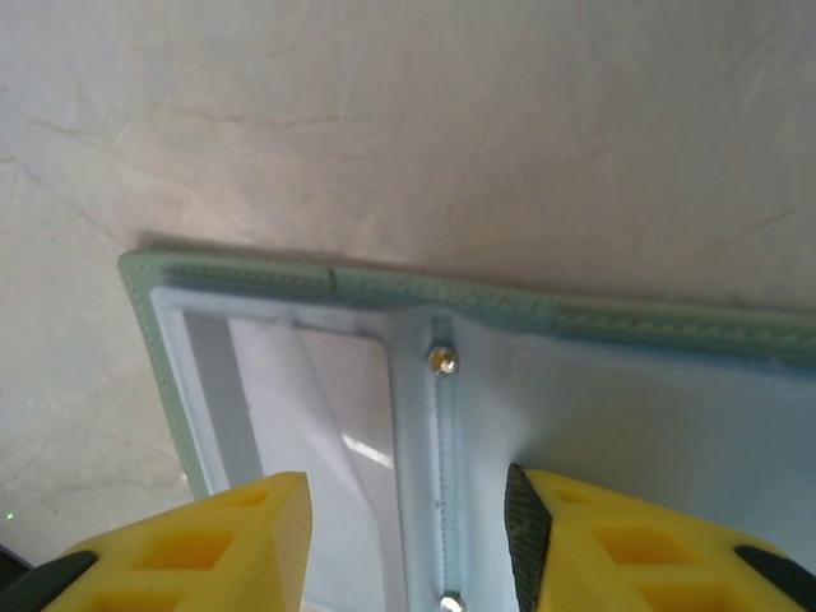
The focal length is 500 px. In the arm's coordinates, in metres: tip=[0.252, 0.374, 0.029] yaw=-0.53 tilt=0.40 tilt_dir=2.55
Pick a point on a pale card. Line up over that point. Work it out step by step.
Pale card: pixel (320, 408)
Where the gripper would land: (429, 461)
Error right in the picture ≈ -0.024 m
Error up in the picture ≈ 0.008 m
Picture right, in the arm's axes = (cos(yaw), sin(yaw)) = (cos(-0.53), sin(-0.53)) = (0.863, -0.506)
Picture up, in the arm's axes = (-sin(yaw), cos(yaw)) = (0.506, 0.863)
Move = error right · picture right + error up · picture up = -0.024 · (0.863, -0.506) + 0.008 · (0.506, 0.863) = (-0.017, 0.019) m
New position = tip + move = (0.252, 0.374) + (-0.017, 0.019) = (0.235, 0.393) m
Distance to move = √((-0.017)² + 0.019²) = 0.025 m
Already lined up (within 0.02 m)? 0.025 ≥ 0.02, so no
